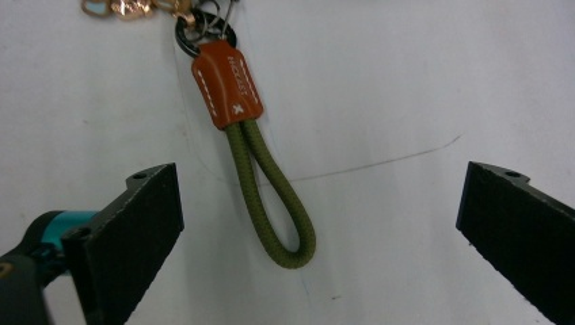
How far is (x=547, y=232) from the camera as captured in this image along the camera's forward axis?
2.57 inches

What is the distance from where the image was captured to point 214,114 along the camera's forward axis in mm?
123

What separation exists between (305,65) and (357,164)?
0.054 metres

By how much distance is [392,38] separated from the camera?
15.1cm

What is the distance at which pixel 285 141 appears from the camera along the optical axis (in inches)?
5.32

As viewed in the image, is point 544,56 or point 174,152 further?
point 544,56

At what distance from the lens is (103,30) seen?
0.436 ft

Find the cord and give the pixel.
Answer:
(307,234)

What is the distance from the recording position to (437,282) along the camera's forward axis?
133mm

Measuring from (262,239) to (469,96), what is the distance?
0.127 m

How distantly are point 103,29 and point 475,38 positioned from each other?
7.35 inches

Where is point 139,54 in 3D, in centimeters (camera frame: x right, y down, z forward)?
(-6.7, -4.9, 13.3)

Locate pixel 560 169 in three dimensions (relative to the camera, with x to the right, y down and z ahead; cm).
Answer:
(14.1, 0.3, 15.0)

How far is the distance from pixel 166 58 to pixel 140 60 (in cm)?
1.1

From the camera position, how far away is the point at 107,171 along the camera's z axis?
0.406ft

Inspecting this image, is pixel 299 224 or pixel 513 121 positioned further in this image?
pixel 513 121

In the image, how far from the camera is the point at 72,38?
0.428 feet

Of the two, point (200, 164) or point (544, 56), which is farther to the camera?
point (544, 56)
